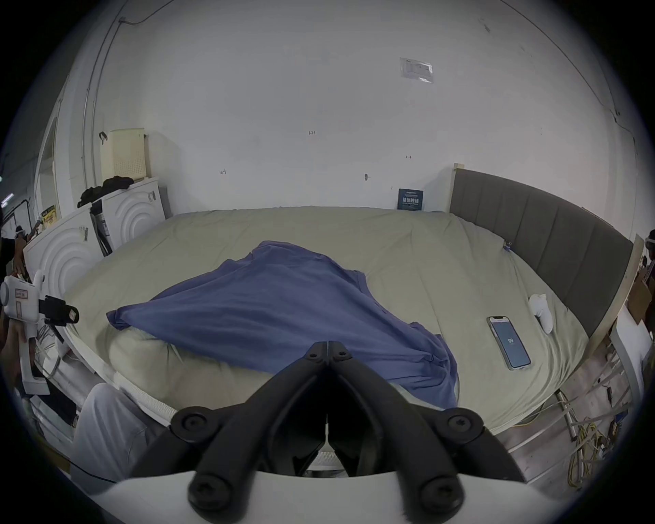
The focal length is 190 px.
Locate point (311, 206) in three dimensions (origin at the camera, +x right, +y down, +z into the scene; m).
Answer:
(-0.100, -0.338, 1.141)

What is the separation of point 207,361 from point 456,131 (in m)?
1.624

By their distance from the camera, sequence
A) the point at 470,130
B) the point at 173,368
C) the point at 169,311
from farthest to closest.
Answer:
the point at 470,130
the point at 169,311
the point at 173,368

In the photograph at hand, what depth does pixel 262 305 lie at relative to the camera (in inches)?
14.83

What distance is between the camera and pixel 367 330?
12.38 inches

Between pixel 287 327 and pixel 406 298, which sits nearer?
pixel 287 327

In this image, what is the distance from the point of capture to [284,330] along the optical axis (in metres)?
0.325

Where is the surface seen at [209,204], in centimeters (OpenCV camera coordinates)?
(-90.4, -43.9, 126.6)

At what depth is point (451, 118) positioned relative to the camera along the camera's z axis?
2.849ft

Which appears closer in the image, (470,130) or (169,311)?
(169,311)

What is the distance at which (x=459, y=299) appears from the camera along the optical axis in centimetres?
39.9

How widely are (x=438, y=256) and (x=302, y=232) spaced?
507 millimetres

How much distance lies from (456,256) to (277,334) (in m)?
0.595

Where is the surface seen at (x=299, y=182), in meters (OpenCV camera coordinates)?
(-0.185, -0.516, 1.175)

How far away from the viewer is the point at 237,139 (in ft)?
3.396

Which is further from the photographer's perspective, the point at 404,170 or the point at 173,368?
the point at 404,170

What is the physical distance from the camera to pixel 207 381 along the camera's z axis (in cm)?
23.1

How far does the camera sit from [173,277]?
47.9cm

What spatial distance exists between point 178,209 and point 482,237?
80.95 inches

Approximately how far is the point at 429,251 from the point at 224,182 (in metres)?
1.339

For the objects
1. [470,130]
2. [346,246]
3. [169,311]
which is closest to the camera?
[169,311]

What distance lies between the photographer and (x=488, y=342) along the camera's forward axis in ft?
0.926
